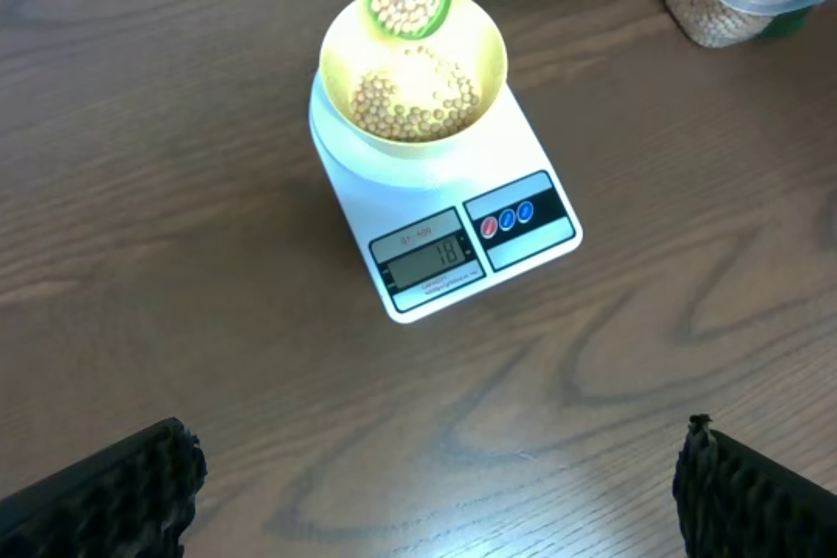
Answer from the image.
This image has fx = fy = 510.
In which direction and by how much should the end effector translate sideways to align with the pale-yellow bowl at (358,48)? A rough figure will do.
2 inches to the left
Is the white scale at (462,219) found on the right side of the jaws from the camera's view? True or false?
True
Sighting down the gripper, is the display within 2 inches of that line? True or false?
False
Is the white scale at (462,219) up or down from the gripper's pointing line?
Down
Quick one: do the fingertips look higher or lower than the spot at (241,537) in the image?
Higher
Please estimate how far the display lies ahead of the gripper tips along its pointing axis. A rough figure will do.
10 inches
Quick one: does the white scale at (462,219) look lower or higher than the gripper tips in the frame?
Higher
